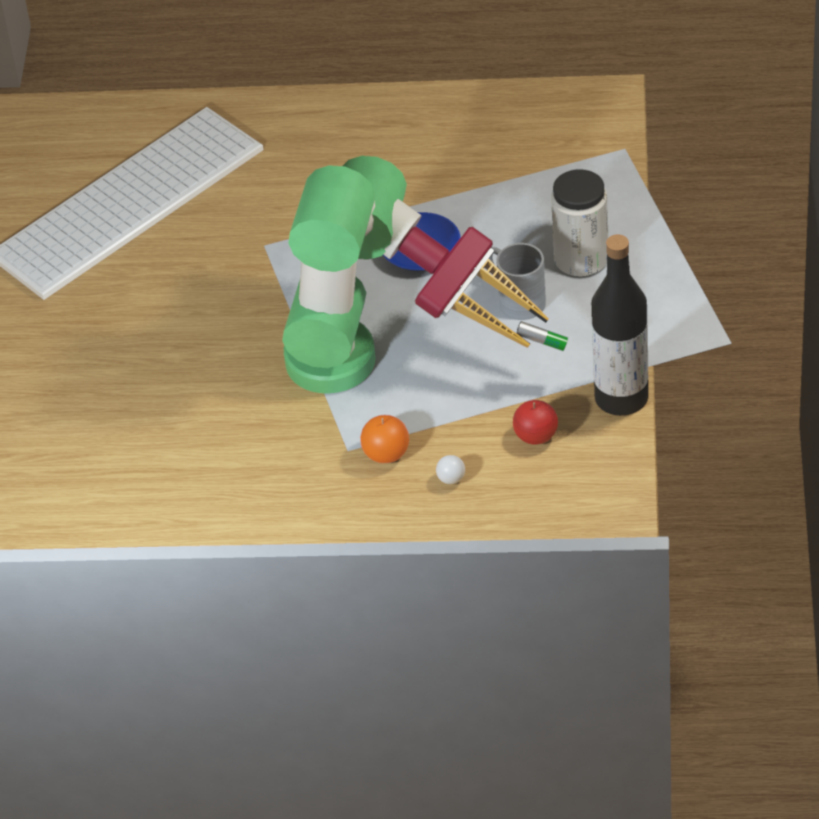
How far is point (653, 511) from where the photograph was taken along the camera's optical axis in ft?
13.321

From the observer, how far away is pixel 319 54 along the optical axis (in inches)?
236.93

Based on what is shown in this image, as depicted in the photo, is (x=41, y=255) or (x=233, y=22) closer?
(x=41, y=255)

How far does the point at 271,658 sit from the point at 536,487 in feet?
1.451

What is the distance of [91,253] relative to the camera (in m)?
4.454

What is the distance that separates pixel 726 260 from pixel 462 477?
5.164 feet

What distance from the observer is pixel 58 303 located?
4408 millimetres

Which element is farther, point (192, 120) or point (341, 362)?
point (192, 120)

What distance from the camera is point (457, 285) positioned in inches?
163.01

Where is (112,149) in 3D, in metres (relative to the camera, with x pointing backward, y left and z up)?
(-4.626, 0.457, 0.400)

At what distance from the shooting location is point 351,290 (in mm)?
4157

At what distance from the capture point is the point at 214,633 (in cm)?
392.6

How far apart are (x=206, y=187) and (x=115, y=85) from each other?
1508mm

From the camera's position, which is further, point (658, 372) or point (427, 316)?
point (658, 372)

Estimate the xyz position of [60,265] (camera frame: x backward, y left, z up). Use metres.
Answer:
(-4.437, 0.515, 0.212)

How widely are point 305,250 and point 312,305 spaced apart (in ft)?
0.421

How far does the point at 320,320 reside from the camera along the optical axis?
4148 millimetres
